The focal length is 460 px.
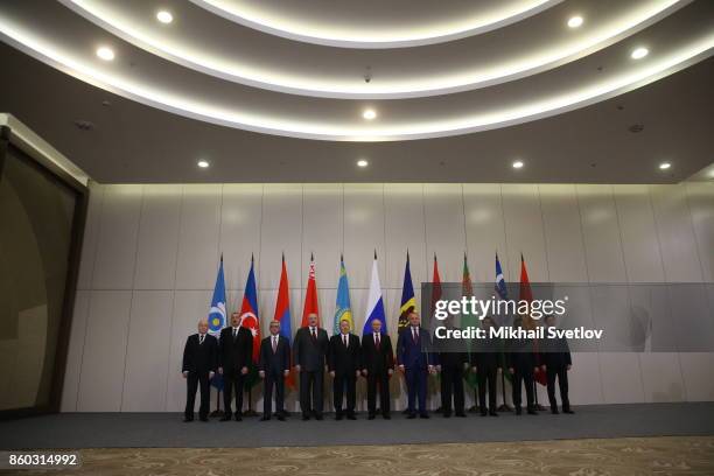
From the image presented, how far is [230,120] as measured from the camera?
6.39 meters

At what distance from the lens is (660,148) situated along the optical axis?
6.80 meters

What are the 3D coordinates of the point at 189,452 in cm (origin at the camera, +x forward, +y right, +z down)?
(402, -146, 187)

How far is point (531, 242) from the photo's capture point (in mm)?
8297

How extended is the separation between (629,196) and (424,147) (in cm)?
448

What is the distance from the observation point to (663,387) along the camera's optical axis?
7.72 meters

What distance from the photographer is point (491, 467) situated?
3.36 meters

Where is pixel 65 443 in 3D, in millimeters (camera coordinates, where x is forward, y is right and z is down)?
(4457, -2826, 1999)

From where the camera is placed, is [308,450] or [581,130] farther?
[581,130]

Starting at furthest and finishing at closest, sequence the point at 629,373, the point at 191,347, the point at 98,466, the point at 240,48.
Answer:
1. the point at 629,373
2. the point at 191,347
3. the point at 240,48
4. the point at 98,466

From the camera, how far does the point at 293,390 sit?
7.38 meters

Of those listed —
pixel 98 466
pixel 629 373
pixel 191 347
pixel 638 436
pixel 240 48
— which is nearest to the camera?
pixel 98 466

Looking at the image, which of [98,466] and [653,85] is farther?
[653,85]

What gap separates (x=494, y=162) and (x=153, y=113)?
4.96m

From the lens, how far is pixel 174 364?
7605 millimetres

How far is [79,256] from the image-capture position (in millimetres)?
7949

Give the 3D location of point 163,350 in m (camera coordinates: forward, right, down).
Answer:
(7.65, -3.22, 1.88)

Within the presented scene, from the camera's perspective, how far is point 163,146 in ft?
21.8

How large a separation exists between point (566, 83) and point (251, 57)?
3.87 meters

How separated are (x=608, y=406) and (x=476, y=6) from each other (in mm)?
6287

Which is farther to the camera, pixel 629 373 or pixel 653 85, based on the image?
pixel 629 373

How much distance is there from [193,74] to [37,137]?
3217 mm

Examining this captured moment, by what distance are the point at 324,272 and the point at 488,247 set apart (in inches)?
116
